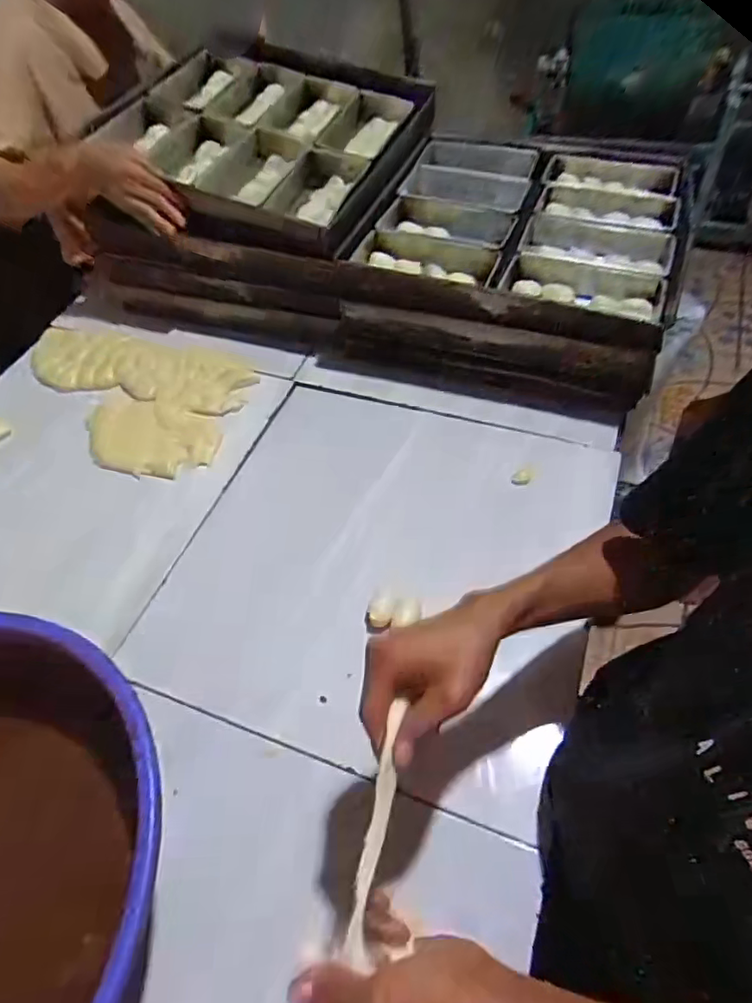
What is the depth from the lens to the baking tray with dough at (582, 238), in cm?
85.0
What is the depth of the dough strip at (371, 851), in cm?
35.6
